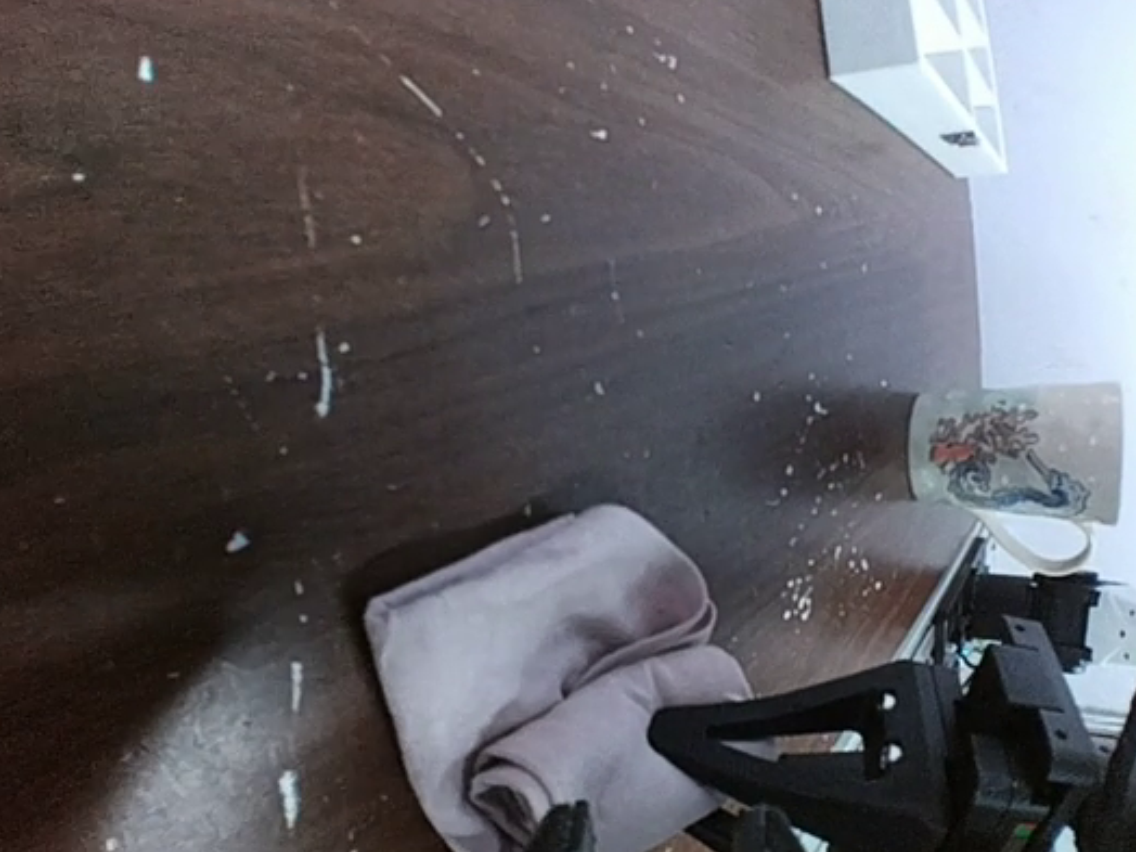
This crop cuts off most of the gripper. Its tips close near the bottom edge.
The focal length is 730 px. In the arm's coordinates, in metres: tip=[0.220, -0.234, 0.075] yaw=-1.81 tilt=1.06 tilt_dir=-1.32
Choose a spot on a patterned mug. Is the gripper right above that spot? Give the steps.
Patterned mug: pixel (1026, 452)
Spot straight below the gripper: (375, 719)
Offset right in the picture: about 0.380 m
Offset up in the picture: about 0.053 m
Picture right, in the arm's axes = (cos(yaw), sin(yaw)) = (cos(-1.81), sin(-1.81)) = (-0.237, -0.972)
Picture up, in the arm's axes = (-sin(yaw), cos(yaw)) = (0.972, -0.237)
Move = offset right * picture right + offset up * picture up = 0.380 * (-0.237, -0.972) + 0.053 * (0.972, -0.237) = (-0.039, -0.382) m
Target = tip + move = (0.220, -0.234) + (-0.039, -0.382) = (0.181, -0.616) m
Length of the move = sqrt((-0.039)^2 + (-0.382)^2) = 0.384 m
Lined up (within 0.02 m)? 0.384 >= 0.02, so no
